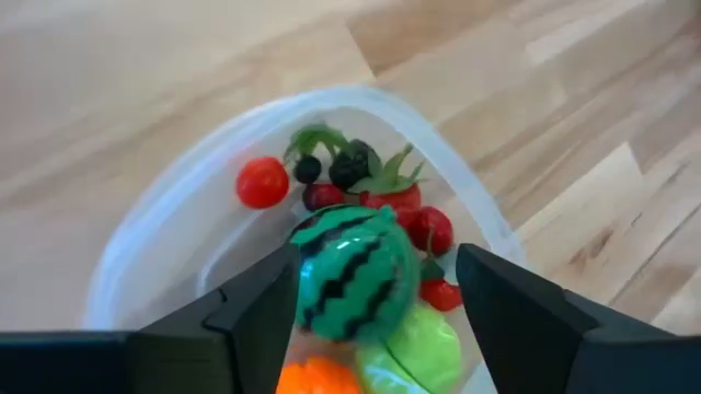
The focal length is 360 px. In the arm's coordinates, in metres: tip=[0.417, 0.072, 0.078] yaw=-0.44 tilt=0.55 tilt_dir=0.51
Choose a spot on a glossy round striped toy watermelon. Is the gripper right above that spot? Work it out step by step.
Glossy round striped toy watermelon: pixel (353, 274)
Spot straight below the gripper: (370, 259)
Error right in the image ~ -0.007 m
Error up in the image ~ -0.004 m
Image right, in the arm's axes = (cos(yaw), sin(yaw)) = (cos(-0.44), sin(-0.44)) = (0.905, -0.426)
Image up, in the arm's axes = (-sin(yaw), cos(yaw)) = (0.426, 0.905)
Move = error right * image right + error up * image up = -0.007 * (0.905, -0.426) + (-0.004) * (0.426, 0.905) = (-0.008, -0.001) m
Target = tip + move = (0.417, 0.072) + (-0.008, -0.001) = (0.409, 0.071) m
Length of the move = sqrt((-0.008)**2 + (-0.001)**2) = 0.008 m
Lined up (within 0.02 m)? 0.008 < 0.02, so yes
